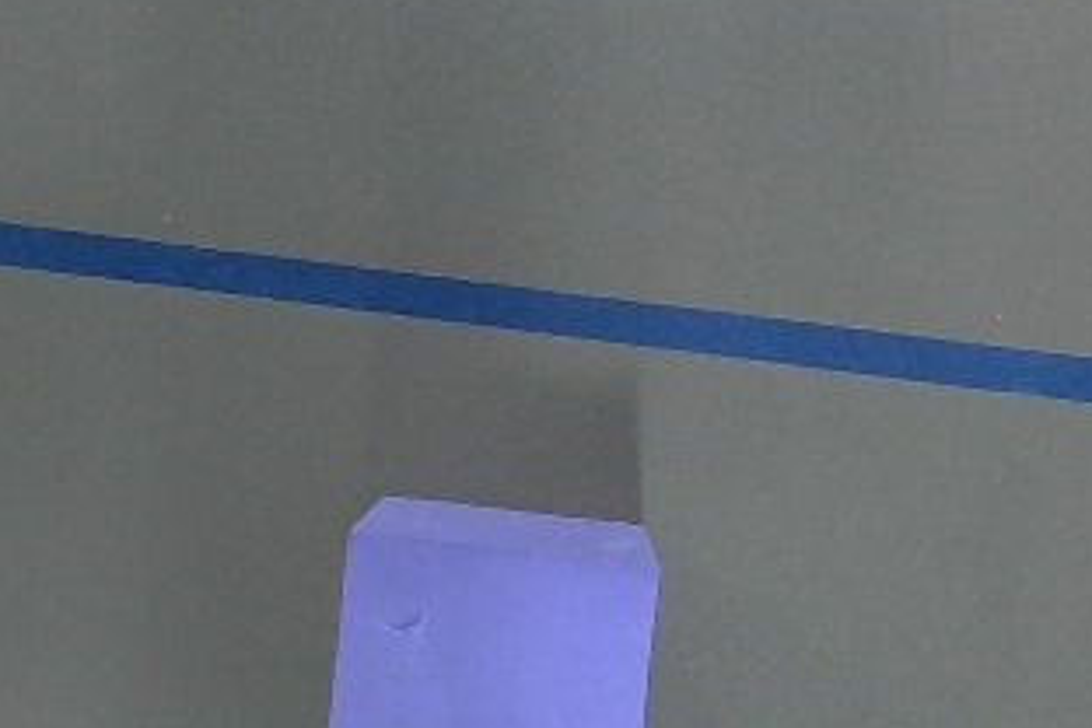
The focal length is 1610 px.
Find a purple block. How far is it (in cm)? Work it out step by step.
Location: (491, 673)
Endpoints: (339, 667), (642, 698)
Span in pixels = sqrt((642 - 339)^2 + (698 - 667)^2) = 305 px
True span ≈ 5.9 cm
Depth = focal length * true span / span in pixels = 1610 * 5.9 / 305 = 31.1 cm
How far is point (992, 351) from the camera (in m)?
0.36
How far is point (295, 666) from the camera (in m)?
0.38
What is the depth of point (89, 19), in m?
0.38
